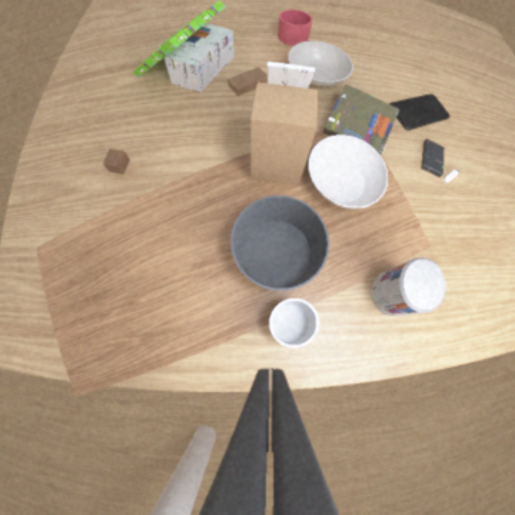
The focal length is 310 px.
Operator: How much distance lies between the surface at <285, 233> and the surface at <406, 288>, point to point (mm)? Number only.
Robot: 205
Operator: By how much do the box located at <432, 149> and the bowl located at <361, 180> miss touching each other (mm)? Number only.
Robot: 110
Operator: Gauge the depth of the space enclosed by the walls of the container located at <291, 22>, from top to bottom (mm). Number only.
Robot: 57
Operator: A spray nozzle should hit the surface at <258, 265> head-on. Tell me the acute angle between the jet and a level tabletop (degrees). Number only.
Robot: 89
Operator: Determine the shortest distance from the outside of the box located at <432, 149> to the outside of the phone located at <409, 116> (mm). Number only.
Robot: 33
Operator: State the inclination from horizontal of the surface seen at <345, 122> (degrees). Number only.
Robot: 14
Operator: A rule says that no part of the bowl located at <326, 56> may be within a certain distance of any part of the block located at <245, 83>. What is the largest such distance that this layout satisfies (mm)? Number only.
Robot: 50
